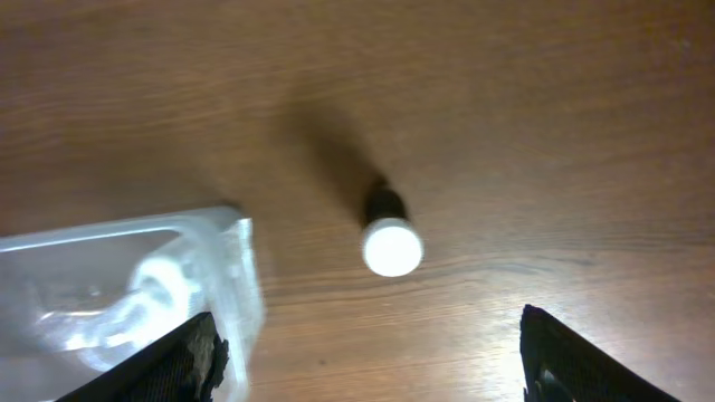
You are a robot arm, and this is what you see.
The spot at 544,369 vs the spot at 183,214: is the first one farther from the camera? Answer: No.
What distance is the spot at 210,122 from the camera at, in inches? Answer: 11.8in.
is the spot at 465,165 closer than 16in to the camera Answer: Yes.
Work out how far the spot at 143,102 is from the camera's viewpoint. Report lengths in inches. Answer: 11.7in.
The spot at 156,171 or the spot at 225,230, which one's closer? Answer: The spot at 225,230.
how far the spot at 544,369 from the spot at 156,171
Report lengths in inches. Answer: 12.4in.
